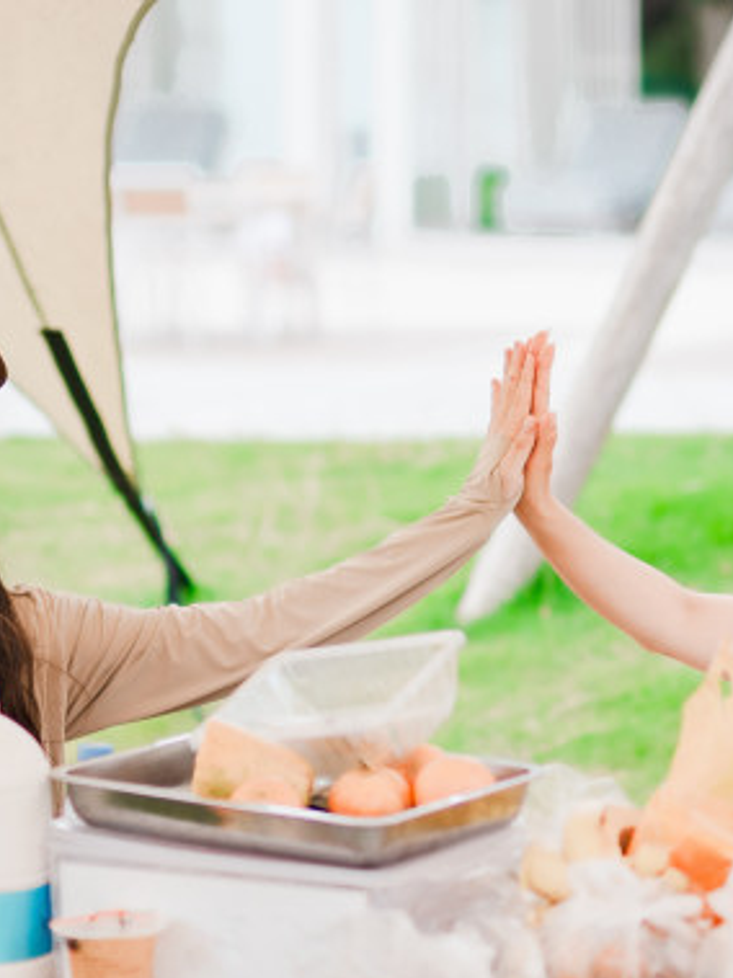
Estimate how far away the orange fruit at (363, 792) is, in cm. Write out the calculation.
Edge pixels: (326, 796), (410, 789)
Physical size ≈ 8.9 cm
Apparent size = √((410 − 326)² + (796 − 789)²) = 84 px
Focal length ≈ 2270 px
Depth = focal length × physical size ÷ apparent size = 2270 × 8.9 ÷ 84 = 240.5 cm
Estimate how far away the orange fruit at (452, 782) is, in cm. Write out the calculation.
Edge pixels: (411, 794), (494, 776)
Physical size ≈ 9.2 cm
Apparent size = √((494 − 411)² + (794 − 776)²) = 85 px
Depth = focal length × physical size ÷ apparent size = 2270 × 9.2 ÷ 85 = 245.7 cm
